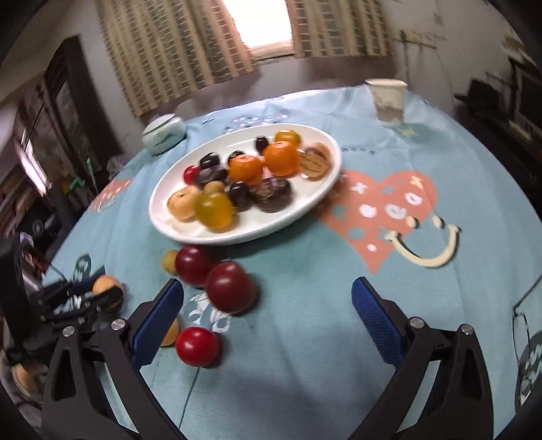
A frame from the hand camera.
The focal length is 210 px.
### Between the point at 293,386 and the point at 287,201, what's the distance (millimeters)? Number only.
174

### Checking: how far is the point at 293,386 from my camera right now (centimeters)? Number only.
10.4

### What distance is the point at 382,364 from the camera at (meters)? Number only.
0.096

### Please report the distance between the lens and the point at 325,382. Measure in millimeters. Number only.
100

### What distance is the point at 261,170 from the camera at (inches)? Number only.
9.7

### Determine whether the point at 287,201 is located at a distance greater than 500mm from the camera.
no

